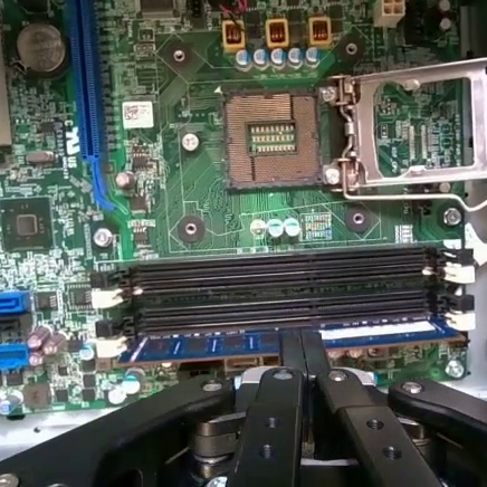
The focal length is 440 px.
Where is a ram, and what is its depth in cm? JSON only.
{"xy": [213, 344], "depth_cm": 18.2}
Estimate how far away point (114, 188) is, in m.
0.194
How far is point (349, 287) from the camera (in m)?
0.201
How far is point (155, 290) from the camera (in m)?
0.193
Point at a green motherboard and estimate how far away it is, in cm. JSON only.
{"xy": [180, 190], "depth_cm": 19.5}
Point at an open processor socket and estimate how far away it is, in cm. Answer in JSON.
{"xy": [263, 136], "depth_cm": 19.4}
